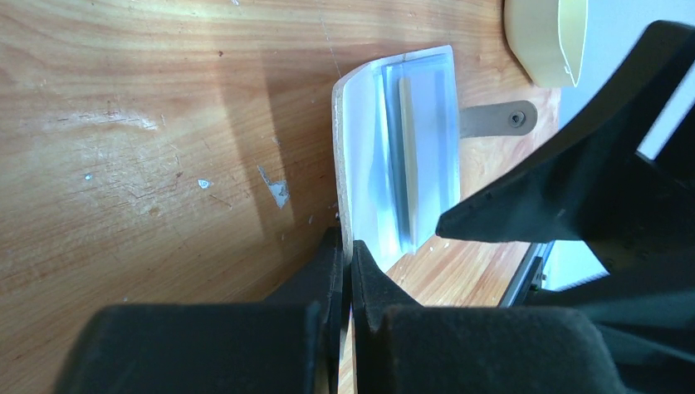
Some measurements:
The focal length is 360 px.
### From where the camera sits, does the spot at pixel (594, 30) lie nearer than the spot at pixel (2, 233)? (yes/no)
no

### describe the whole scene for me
The camera looks at a scuffed wood-grain surface, with black gripper parts along the bottom and right. A pale blue and white object with a thin upright edge is in the middle, next to a grey tab with a round fastener. A cream-colored container is partly visible at the top right, against a pale blue-grey background.

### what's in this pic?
A close-up of a wooden surface with dark gripper parts around a thin white and pale blue object.

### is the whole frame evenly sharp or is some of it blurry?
Not evenly sharp, the dark parts close to the camera look soft while the wood grain is fairly clear.

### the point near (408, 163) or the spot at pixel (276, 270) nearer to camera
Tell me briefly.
The spot at pixel (276, 270) is in front.

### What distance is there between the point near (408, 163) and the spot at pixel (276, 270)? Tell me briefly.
Somewhere around 87 mm.

